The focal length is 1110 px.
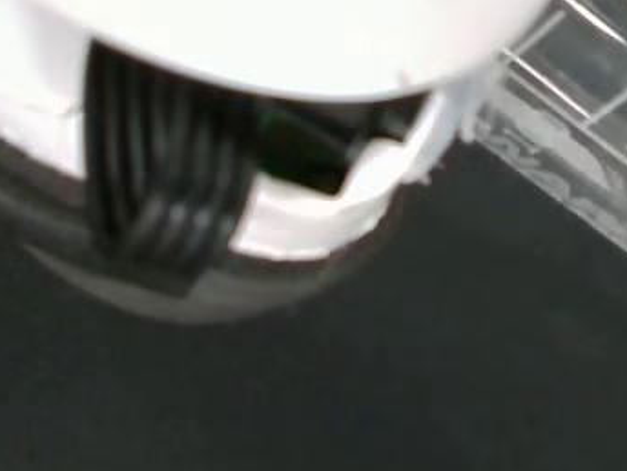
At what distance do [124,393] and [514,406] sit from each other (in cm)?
9.2

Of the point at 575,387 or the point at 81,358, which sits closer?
the point at 81,358

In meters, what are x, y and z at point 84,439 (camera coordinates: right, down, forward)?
(-0.048, 0.043, 0.237)

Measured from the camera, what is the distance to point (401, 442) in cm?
25.6

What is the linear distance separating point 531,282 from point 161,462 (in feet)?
0.320

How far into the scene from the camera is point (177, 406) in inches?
9.57

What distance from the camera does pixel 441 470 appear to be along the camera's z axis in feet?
0.847

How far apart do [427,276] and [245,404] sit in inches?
2.06

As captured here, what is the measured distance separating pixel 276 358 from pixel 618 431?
8.9 cm

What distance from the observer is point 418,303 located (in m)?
0.260

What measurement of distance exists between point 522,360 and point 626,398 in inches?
1.16

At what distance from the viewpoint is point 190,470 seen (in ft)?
0.796

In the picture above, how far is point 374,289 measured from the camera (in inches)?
10.14

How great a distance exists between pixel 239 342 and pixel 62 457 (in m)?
0.044

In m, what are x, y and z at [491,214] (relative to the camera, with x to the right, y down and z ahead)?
(0.043, -0.005, 0.267)

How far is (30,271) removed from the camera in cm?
23.7

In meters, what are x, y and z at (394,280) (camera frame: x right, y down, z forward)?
(0.019, 0.010, 0.259)

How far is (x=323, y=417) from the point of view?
0.826 feet

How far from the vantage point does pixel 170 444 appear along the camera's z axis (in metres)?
0.242

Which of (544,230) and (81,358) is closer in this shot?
(81,358)
